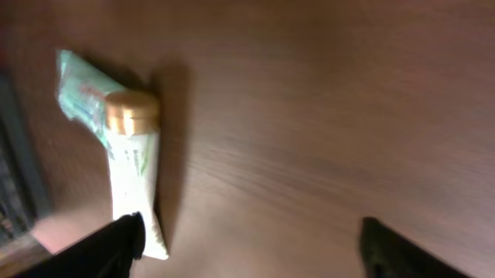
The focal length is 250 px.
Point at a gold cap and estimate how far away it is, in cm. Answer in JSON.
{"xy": [131, 105], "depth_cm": 22.5}
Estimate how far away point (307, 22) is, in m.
0.155
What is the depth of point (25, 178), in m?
0.495
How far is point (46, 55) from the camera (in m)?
0.362
